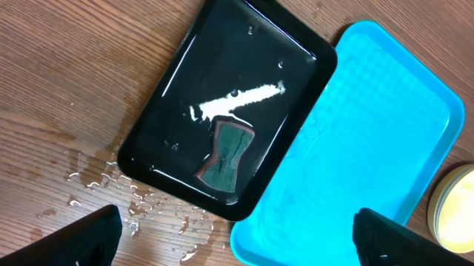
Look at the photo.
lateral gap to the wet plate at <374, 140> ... 229 millimeters right
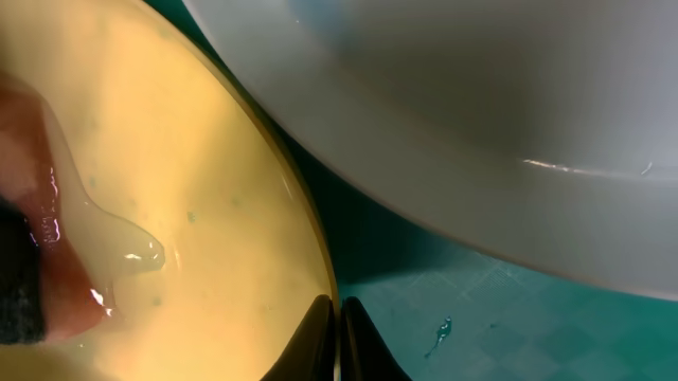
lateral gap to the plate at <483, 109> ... 33 millimeters right
